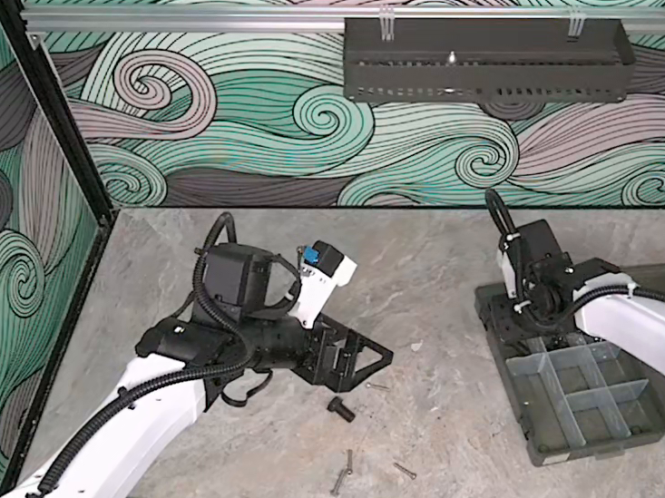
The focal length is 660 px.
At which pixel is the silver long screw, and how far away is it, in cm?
(350, 454), 93.2 cm
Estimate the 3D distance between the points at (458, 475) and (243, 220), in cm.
61.1
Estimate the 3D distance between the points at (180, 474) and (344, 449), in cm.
22.8
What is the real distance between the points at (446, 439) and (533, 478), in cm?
13.0
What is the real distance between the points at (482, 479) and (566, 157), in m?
0.60
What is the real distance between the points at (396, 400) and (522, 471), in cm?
20.5
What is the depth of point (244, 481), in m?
0.91
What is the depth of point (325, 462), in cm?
92.4
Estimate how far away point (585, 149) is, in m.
1.19
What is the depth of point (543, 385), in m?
1.00
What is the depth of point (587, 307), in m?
0.69
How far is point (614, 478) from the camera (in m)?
0.91
